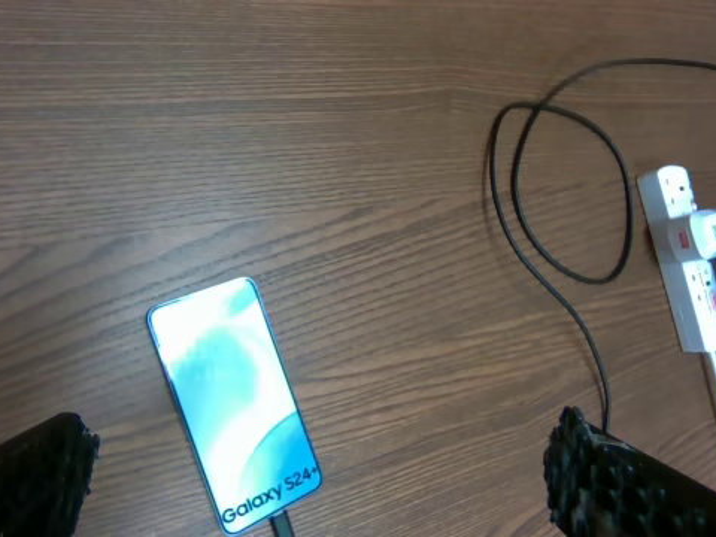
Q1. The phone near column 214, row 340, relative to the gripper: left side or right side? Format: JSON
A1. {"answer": "left"}

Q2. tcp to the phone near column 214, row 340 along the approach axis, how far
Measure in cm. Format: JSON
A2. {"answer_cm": 19.9}

